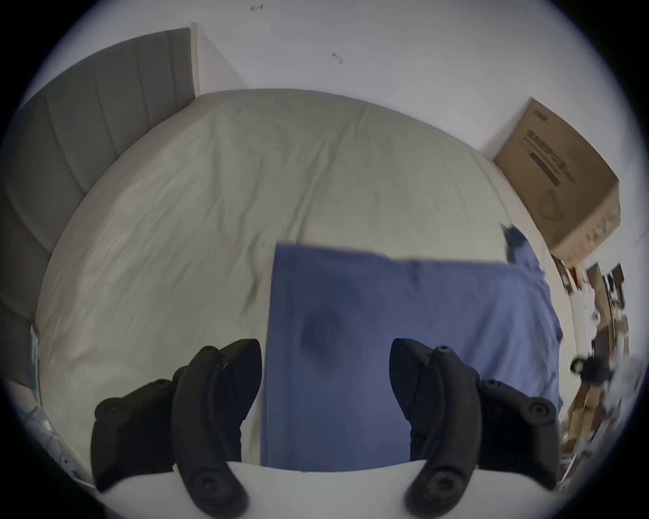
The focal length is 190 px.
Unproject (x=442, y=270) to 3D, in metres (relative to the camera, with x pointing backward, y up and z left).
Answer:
(-0.222, -0.013, -0.154)

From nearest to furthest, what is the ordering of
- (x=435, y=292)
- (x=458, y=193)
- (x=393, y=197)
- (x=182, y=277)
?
(x=182, y=277), (x=435, y=292), (x=393, y=197), (x=458, y=193)

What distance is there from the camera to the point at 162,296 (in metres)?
0.15

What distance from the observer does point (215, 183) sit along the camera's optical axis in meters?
0.23

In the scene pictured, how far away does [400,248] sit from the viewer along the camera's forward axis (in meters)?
0.23

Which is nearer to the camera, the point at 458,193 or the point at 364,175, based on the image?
the point at 364,175

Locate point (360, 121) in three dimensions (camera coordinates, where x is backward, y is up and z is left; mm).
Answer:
(-428, 376, -97)

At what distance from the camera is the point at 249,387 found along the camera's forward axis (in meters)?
0.08

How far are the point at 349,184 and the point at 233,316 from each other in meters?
0.23

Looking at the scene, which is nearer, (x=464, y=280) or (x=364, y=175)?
(x=464, y=280)

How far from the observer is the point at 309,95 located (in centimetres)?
51.5

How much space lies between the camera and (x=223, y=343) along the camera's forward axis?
0.14 metres

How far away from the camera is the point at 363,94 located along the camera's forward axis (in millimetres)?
570

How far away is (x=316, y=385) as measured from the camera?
0.14 meters

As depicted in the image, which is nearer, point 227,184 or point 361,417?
point 361,417

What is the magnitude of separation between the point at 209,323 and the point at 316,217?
0.16 metres

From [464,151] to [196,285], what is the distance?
91.2cm

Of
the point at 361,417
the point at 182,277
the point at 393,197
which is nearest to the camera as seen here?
the point at 361,417

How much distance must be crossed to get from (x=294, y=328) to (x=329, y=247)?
3.66 inches

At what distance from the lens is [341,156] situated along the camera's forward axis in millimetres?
307

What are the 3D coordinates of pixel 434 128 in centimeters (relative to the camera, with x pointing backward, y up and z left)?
(-61.3, 57.2, -47.3)

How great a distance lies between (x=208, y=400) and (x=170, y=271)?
170mm

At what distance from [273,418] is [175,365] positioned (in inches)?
3.84
